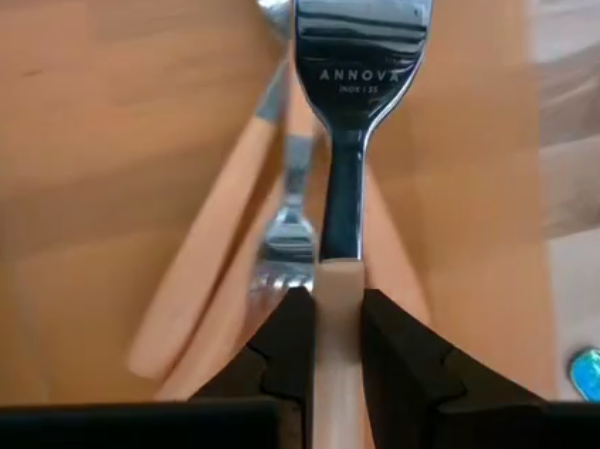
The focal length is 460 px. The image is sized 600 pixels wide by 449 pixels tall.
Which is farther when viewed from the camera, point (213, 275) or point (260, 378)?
point (213, 275)

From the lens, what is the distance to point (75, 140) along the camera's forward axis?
170 mm

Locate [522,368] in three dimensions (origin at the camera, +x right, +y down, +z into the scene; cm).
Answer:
(10.8, 7.0, 22.2)

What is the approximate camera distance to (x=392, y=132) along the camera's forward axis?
0.19 meters

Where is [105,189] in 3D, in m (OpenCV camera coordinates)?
(-0.074, -0.014, 0.175)

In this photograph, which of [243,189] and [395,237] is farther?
[395,237]

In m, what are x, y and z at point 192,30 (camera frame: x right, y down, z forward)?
(-0.041, -0.073, 0.173)

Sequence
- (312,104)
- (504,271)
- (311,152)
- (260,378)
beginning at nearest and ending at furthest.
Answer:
(260,378) → (312,104) → (311,152) → (504,271)

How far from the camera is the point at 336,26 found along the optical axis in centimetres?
10.3

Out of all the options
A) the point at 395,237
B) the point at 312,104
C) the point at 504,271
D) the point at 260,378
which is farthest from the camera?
the point at 504,271

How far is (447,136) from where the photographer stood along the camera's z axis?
198mm

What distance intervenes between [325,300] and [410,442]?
0.118 feet

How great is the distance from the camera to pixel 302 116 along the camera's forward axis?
0.16m

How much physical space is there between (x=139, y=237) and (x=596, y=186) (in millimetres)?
206

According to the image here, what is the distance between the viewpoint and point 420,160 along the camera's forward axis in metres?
0.20

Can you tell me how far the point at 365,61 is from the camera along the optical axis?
10.3 centimetres

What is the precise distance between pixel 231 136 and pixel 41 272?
0.09 m

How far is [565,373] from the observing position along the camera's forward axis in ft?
0.75

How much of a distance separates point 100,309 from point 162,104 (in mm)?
84

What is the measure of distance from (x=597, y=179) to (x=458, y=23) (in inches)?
3.89

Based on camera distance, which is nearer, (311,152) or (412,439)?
(412,439)

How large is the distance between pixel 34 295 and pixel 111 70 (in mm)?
91

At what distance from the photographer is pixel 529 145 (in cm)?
20.6
